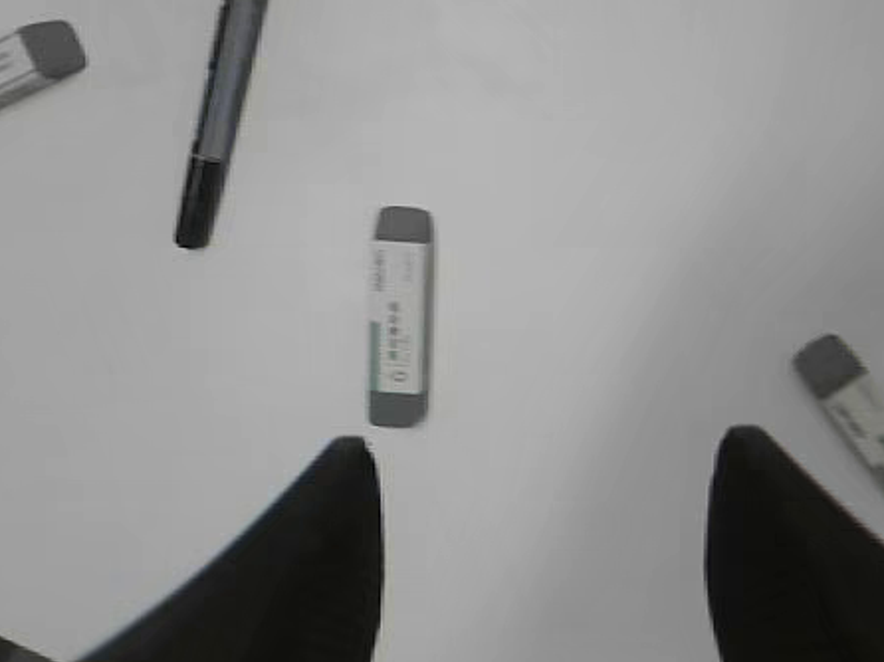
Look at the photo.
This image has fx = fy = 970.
**The gripper needs to line up with the eraser @ (40, 54); what side-to-side move does that take? I need it in m. Number only. Count right as positive.**
-0.142

**Would the eraser @ (40, 54) remain out ahead of the end effector after it moves 0.1 m forward?**
yes

**vertical offset, wrist-cam image, gripper line to the eraser @ (40, 54)
I need it in m. Number only. Positive means up.**
+0.022

